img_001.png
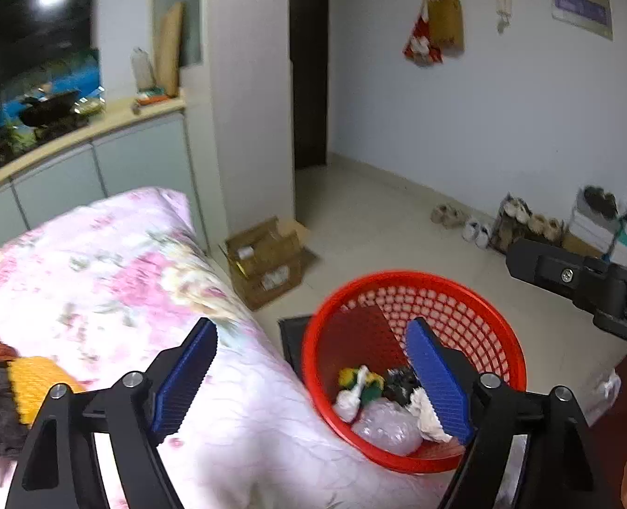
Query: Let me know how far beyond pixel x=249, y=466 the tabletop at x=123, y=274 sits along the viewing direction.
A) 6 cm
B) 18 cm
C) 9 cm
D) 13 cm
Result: D) 13 cm
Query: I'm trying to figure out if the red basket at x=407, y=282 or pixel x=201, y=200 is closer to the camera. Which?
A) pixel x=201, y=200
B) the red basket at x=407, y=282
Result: B) the red basket at x=407, y=282
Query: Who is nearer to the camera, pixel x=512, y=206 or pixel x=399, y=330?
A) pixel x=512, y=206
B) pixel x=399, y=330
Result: B) pixel x=399, y=330
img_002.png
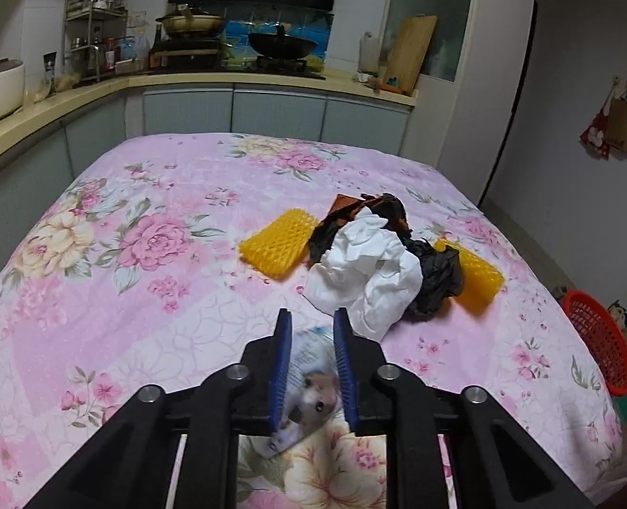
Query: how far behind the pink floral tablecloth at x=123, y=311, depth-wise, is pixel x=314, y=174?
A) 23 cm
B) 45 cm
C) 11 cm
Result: A) 23 cm
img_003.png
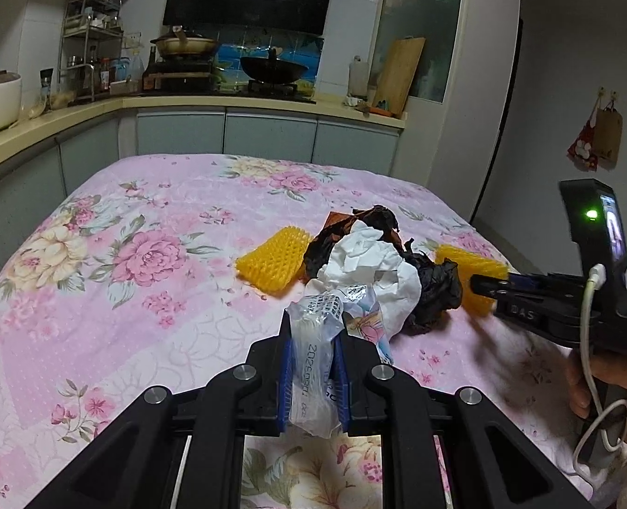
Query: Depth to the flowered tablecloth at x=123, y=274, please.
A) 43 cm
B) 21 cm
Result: B) 21 cm
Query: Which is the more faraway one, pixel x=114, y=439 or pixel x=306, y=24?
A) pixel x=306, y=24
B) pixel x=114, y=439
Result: A) pixel x=306, y=24
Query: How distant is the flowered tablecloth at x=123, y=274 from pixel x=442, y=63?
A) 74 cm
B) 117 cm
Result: B) 117 cm
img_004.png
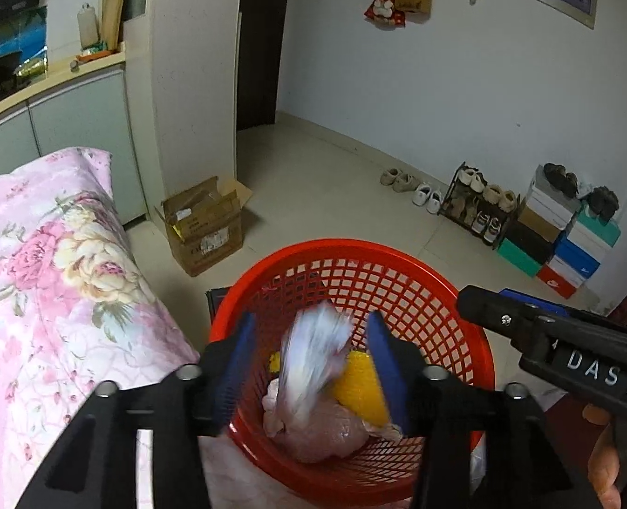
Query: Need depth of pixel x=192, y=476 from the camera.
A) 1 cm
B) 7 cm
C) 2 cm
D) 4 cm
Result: D) 4 cm
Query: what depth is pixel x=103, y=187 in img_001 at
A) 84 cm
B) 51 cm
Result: A) 84 cm
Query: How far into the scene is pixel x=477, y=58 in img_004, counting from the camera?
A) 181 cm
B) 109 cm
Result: B) 109 cm
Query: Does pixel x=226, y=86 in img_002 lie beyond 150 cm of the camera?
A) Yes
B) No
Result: B) No
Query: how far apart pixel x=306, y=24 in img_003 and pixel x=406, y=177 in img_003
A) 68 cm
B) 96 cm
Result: B) 96 cm
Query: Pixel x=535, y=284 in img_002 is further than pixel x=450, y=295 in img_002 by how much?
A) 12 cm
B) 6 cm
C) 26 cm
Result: B) 6 cm
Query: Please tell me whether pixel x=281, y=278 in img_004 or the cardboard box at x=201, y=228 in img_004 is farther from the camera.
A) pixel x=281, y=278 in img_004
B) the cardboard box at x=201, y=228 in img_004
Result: B) the cardboard box at x=201, y=228 in img_004
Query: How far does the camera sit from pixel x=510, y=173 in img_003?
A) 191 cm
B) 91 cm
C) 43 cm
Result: A) 191 cm
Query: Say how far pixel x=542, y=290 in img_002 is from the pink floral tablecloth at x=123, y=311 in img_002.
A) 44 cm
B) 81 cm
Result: A) 44 cm
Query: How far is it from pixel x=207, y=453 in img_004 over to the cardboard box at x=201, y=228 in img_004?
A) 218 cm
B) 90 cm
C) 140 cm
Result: B) 90 cm
